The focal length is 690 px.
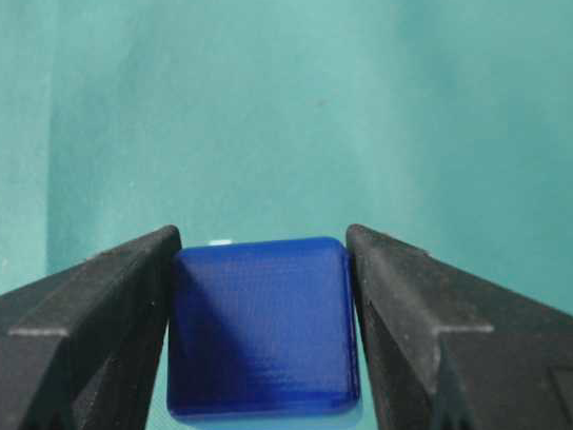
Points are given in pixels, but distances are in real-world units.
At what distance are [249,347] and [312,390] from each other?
15 millimetres

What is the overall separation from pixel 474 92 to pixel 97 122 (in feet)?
0.558

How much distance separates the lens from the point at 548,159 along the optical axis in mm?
306

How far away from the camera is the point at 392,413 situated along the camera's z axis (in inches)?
4.76

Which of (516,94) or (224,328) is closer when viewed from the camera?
(224,328)

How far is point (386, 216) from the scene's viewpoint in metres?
0.300

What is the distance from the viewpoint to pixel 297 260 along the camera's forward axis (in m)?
0.139

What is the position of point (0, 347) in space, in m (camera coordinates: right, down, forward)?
(-0.034, 0.016, 0.080)

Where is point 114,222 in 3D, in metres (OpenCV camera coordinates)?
(-0.074, 0.003, 0.295)

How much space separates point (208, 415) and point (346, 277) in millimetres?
38

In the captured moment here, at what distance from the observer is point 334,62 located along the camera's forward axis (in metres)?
0.315

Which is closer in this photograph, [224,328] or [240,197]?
[224,328]

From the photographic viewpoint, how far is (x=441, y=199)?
302mm

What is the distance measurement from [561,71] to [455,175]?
0.070 meters

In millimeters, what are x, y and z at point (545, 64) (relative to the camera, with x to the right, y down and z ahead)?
(117, -68, 315)

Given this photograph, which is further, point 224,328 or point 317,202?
point 317,202

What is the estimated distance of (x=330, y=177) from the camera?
0.303m

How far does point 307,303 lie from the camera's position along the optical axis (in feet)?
0.445

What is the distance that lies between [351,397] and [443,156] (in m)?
0.196

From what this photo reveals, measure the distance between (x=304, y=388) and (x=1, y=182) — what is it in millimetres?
216

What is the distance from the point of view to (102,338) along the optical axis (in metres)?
0.096
